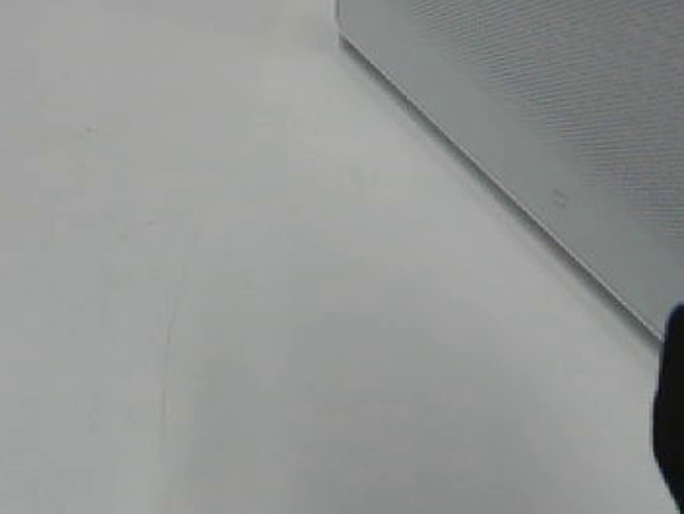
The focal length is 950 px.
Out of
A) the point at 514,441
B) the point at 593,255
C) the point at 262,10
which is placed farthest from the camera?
the point at 262,10

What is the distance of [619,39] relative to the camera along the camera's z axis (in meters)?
0.354

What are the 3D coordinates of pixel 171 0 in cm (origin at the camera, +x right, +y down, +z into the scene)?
(-10.4, -15.5, 56.8)

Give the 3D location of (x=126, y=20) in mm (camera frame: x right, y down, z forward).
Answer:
(-129, -141, 558)

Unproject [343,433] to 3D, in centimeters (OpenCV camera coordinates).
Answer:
(0.0, 7.2, 39.8)

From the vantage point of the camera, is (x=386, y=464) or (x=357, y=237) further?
(x=357, y=237)

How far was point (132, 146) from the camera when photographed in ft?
1.623

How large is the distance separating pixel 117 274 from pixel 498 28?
20.6 cm

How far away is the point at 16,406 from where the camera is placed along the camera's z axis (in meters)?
0.404

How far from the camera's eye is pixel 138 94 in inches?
20.44

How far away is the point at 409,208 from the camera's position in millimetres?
470

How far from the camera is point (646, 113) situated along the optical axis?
1.177 feet

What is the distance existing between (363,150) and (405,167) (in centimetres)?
2.5

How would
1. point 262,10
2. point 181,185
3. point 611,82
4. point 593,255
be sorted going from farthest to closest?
1. point 262,10
2. point 181,185
3. point 593,255
4. point 611,82

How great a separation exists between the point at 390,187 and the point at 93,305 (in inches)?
6.13

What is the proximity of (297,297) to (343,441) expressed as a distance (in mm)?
73

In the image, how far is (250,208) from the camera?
47.0 cm

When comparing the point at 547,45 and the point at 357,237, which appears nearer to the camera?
the point at 547,45

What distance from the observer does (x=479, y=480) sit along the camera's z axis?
0.387 metres

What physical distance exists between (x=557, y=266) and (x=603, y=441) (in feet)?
0.284

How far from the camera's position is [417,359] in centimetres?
42.0

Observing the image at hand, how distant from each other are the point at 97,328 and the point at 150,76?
0.167 meters

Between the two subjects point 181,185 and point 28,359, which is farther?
point 181,185
